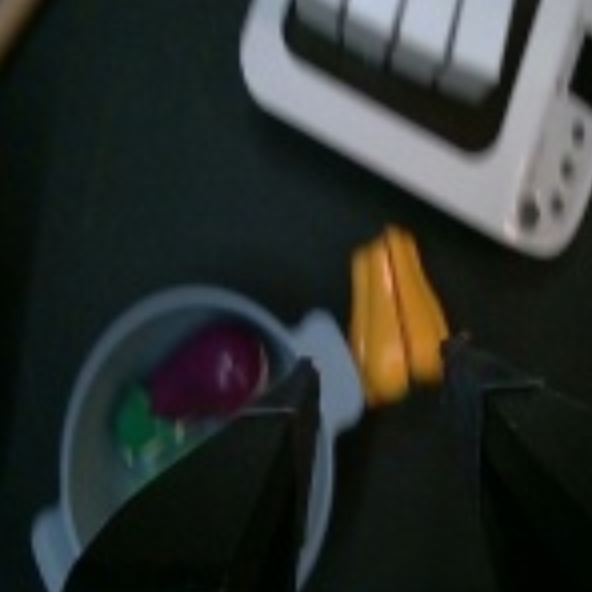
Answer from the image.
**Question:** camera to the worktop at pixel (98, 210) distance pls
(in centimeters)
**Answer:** 36.4 centimeters, roughly.

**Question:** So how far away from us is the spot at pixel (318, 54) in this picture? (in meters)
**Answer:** It's roughly 0.344 meters from the lens.

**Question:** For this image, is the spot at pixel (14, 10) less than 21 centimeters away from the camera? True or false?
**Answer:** False

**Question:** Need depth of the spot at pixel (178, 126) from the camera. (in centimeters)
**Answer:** The camera is 36.1 centimeters from the spot at pixel (178, 126).

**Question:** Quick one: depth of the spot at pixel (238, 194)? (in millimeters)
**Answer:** 359 millimeters, roughly.

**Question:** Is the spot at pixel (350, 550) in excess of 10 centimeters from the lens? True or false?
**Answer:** True

